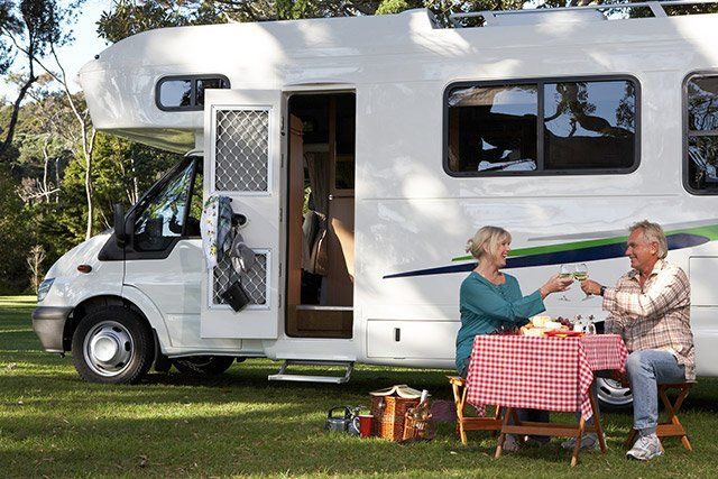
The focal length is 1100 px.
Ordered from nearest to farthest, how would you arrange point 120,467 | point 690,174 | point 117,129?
point 120,467
point 690,174
point 117,129

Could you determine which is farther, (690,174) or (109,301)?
(109,301)

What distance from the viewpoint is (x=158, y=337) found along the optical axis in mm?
9273

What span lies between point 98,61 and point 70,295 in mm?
2040

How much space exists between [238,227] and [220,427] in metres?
1.97

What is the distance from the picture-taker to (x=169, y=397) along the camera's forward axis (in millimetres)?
8914

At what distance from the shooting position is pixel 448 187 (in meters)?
8.45

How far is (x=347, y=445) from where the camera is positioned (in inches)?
267

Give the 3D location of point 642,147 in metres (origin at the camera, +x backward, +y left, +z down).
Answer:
(-8.10, -2.08, -0.68)

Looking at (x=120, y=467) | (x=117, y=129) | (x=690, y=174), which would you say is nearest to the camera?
(x=120, y=467)

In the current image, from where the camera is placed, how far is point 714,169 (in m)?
8.00

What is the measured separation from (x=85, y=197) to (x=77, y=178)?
0.84 m

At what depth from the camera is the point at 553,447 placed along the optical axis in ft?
22.4

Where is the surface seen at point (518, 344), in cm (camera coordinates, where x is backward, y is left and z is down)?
(-614, -89, 59)

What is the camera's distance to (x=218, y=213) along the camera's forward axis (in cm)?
870

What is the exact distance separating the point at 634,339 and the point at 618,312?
0.63 ft

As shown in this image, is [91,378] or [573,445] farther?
[91,378]

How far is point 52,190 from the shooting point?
163 feet

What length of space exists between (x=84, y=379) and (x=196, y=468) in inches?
155

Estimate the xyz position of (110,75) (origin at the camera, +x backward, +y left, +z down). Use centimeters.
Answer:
(-937, 211, -139)

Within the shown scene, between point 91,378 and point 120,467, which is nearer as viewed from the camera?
point 120,467

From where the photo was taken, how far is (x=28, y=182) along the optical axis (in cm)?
5106

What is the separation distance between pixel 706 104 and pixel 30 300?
3044 centimetres
